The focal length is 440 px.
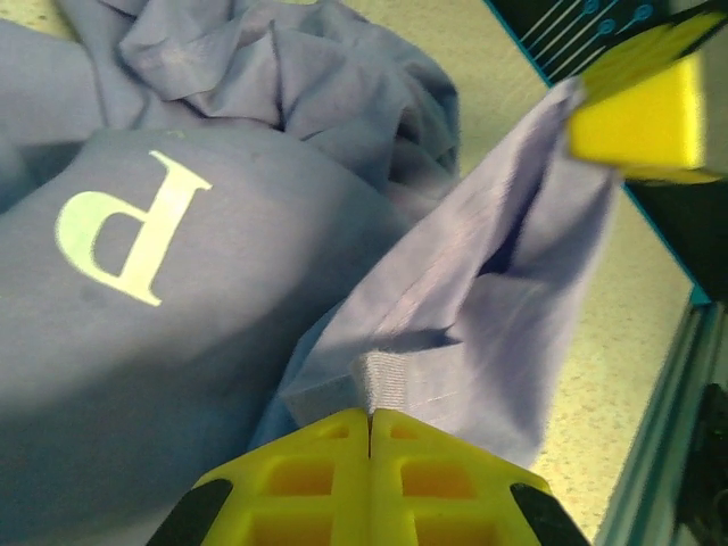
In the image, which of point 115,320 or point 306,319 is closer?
point 115,320

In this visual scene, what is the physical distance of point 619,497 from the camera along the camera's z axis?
0.965ft

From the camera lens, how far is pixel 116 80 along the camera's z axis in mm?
198

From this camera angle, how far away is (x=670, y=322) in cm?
47.9

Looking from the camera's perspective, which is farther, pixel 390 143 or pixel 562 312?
pixel 390 143

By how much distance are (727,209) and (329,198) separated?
62.2cm

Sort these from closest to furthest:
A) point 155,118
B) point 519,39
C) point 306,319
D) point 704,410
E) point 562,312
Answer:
1. point 562,312
2. point 306,319
3. point 155,118
4. point 704,410
5. point 519,39

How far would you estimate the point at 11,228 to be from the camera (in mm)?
107

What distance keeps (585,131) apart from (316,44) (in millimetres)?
154

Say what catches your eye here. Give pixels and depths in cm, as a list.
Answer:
- stitched hem (381, 381): 9.6 cm

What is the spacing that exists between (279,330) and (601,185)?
0.130 m

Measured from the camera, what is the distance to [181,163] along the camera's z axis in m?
0.149

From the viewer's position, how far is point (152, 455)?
12.9 centimetres

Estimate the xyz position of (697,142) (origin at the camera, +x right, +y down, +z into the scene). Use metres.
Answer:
(0.106, -0.041, 0.138)

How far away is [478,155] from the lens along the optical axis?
409 millimetres

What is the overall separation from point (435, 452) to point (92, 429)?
9.4 cm

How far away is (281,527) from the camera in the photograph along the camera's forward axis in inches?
2.33

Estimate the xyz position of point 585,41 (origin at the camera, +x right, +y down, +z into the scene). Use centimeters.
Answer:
(31.4, -32.8, 62.2)
